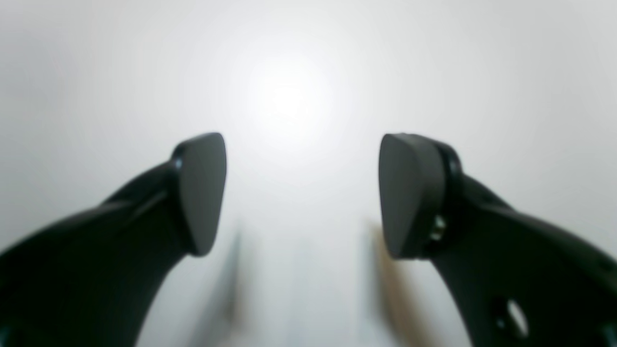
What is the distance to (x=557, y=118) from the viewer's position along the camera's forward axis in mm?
171

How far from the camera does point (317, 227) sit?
0.164 m

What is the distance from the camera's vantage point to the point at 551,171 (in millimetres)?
163

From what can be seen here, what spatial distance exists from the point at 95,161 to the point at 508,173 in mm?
248

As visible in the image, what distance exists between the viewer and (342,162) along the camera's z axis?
0.173 meters

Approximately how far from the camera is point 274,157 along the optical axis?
177 mm

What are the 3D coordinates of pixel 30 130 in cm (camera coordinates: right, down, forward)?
(-18.9, -2.9, 19.4)

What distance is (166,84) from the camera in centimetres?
19.7

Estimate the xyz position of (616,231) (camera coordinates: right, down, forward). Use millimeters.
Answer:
(161, 30, 153)

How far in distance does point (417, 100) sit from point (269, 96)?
9.3cm

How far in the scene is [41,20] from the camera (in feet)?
0.725

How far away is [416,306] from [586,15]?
216mm

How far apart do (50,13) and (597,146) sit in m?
0.387

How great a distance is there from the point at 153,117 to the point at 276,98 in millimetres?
82

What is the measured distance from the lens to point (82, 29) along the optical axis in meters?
0.215

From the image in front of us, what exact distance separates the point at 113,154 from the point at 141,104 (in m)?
0.038

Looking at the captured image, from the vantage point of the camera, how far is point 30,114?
198mm

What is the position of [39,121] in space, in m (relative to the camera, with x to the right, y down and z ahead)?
(-0.184, -0.035, 0.196)
